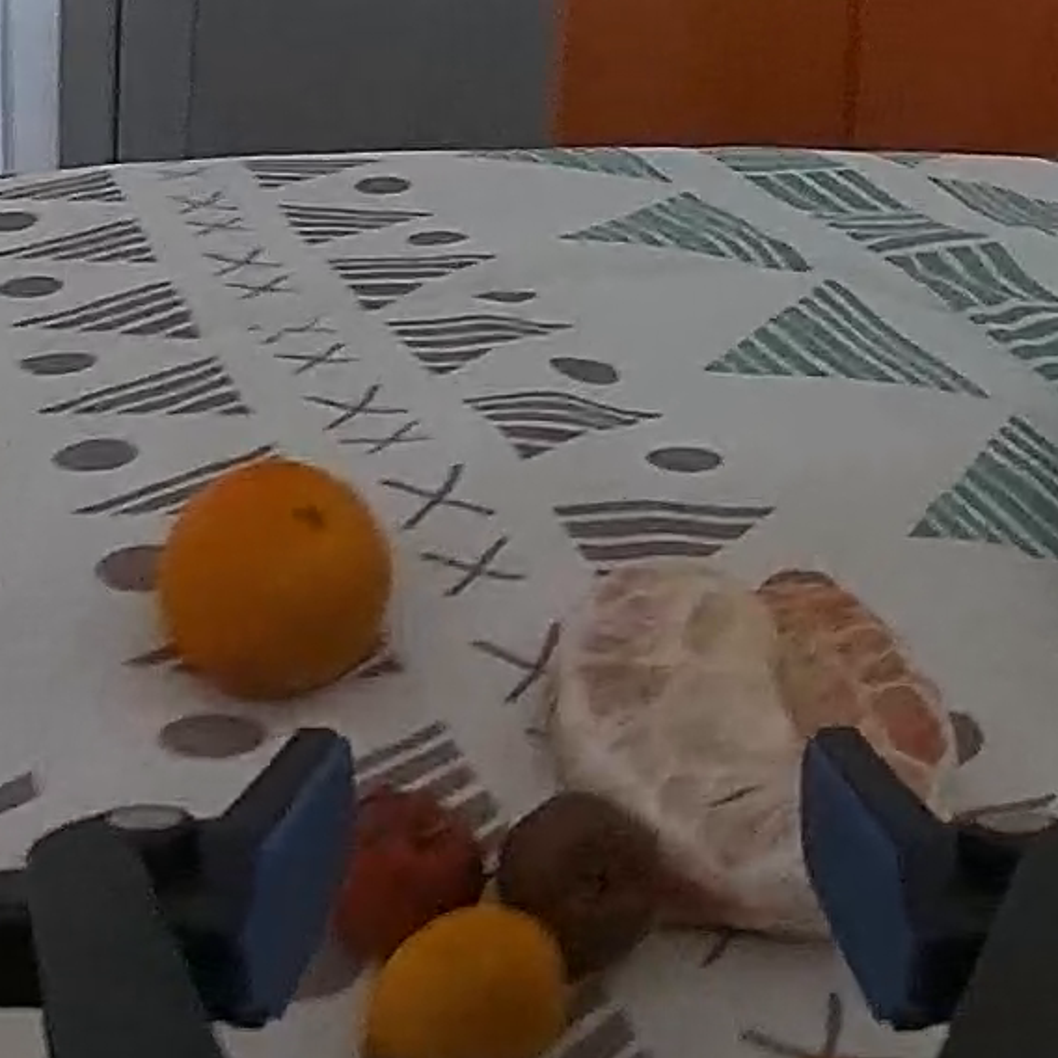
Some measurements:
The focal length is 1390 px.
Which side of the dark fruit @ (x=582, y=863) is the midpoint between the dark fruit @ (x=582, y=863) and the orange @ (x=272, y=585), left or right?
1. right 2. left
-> 2
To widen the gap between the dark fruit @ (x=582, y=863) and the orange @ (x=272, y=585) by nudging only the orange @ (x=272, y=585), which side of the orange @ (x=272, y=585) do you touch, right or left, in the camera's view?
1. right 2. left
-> 1
